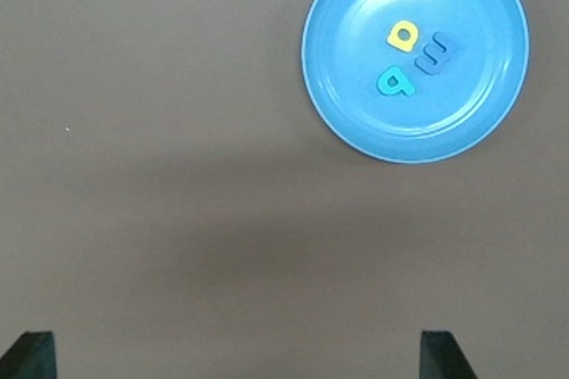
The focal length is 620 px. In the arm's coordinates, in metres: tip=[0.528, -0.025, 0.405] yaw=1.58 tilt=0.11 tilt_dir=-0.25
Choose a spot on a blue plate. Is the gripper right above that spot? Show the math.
Blue plate: at (418, 32)
Where the gripper would land: (280, 95)
Offset right in the image ≈ 0.124 m
Offset up in the image ≈ 0.056 m
Image right, in the arm's axes = (cos(yaw), sin(yaw)) = (cos(1.58), sin(1.58)) = (-0.009, 1.000)
Image up, in the arm's axes = (-sin(yaw), cos(yaw)) = (-1.000, -0.009)
Move = offset right × image right + offset up × image up = 0.124 × (-0.009, 1.000) + 0.056 × (-1.000, -0.009) = (-0.057, 0.123) m
Target = tip + move = (0.528, -0.025) + (-0.057, 0.123) = (0.471, 0.098) m
Distance to move = √((-0.057)² + 0.123²) = 0.136 m
Lined up (within 0.02 m)? 0.136 ≥ 0.02, so no
